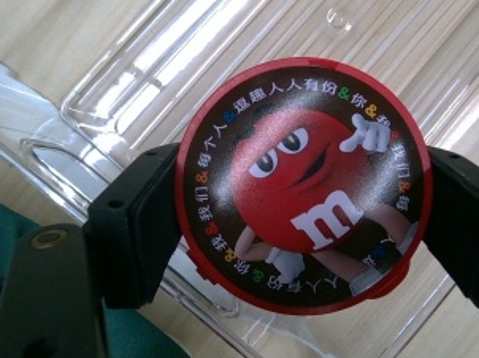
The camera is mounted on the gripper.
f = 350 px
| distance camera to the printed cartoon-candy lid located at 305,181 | 7.4 cm |
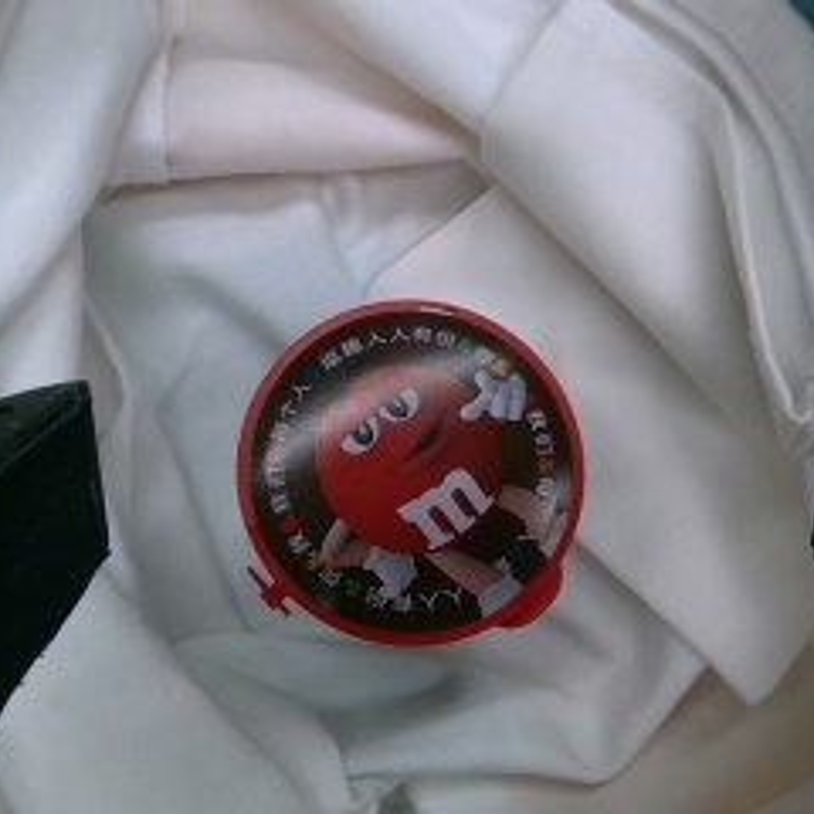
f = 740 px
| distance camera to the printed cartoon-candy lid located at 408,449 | 13.4 cm |
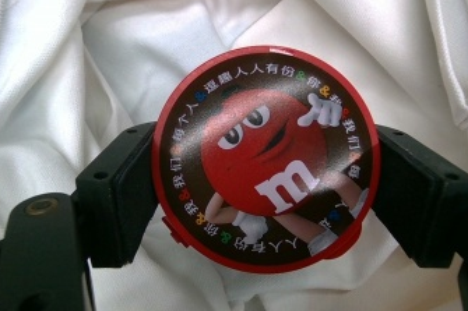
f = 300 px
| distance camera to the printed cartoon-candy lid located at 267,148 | 7.4 cm |
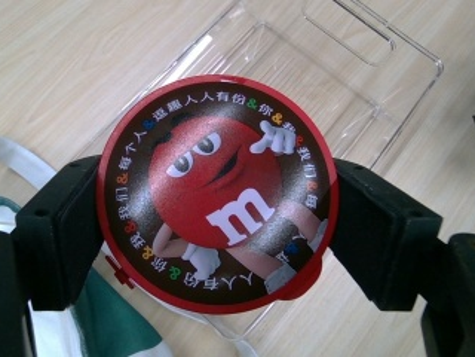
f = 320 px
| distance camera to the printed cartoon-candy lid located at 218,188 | 7.4 cm |
